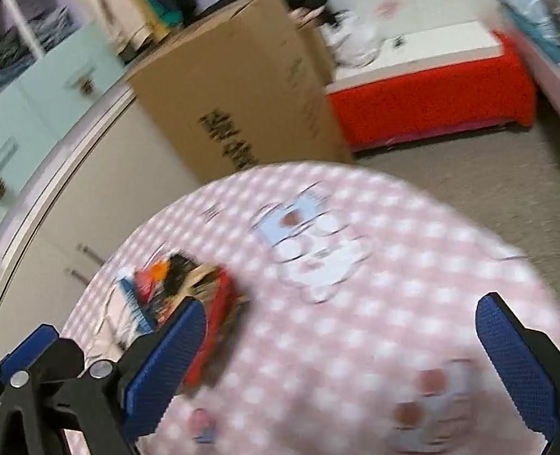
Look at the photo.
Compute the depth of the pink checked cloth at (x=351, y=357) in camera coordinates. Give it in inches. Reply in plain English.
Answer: It's about 8.2 inches away.
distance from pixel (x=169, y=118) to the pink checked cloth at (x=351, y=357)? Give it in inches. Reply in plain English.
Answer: They're about 37.1 inches apart.
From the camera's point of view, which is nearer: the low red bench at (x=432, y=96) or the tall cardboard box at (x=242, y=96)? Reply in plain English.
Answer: The tall cardboard box is in front.
